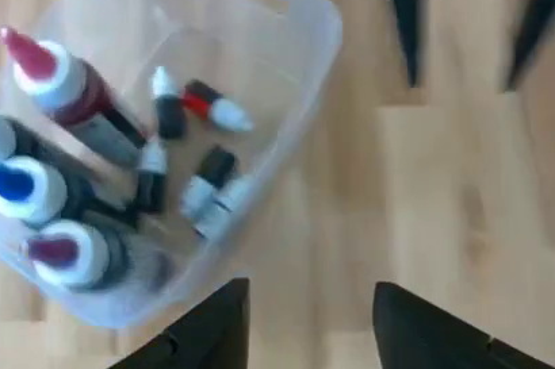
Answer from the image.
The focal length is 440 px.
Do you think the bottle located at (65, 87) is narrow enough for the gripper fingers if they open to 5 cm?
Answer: Yep.
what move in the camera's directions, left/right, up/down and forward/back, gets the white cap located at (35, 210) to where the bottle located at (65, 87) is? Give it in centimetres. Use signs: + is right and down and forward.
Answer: [1, -6, 1]
